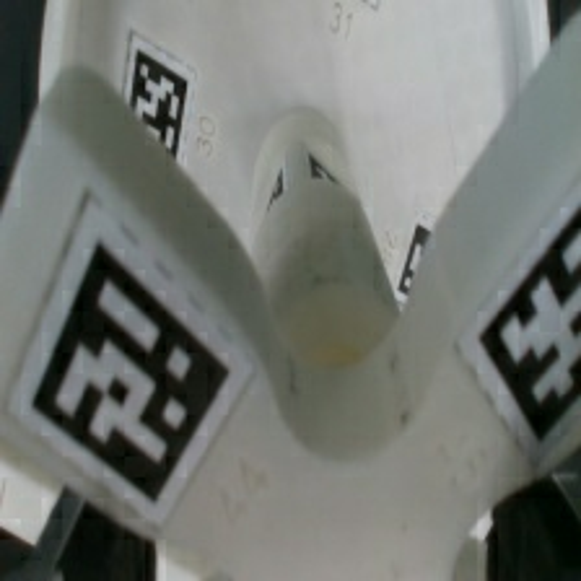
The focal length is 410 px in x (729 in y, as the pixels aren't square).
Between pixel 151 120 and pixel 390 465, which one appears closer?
pixel 390 465

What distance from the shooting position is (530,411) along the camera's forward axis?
6.9 cm

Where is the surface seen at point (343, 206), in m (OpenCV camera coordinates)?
(0.013, -0.012, 0.107)

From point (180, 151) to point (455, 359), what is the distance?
0.139 m

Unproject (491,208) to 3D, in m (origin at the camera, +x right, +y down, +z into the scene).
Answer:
(0.029, -0.006, 0.061)

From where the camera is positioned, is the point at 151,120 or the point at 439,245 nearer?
the point at 439,245

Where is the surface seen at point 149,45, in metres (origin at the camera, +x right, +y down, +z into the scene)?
(-0.058, -0.054, 0.164)

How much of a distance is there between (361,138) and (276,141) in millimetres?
39

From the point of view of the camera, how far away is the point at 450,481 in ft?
0.244

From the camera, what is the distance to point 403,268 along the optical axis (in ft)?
0.639

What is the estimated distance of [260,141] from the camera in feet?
0.577

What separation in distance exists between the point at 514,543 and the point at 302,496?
39mm

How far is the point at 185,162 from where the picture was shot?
0.176m

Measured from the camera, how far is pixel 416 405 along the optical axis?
0.208 feet

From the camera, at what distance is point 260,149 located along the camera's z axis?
176 millimetres

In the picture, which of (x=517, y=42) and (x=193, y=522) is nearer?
(x=193, y=522)

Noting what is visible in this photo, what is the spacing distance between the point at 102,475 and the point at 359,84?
13.9 cm

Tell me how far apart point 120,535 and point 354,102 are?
0.137 m

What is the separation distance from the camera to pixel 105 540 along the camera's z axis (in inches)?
2.62

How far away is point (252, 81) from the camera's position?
0.556 ft

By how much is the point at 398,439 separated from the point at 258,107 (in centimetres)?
12.6
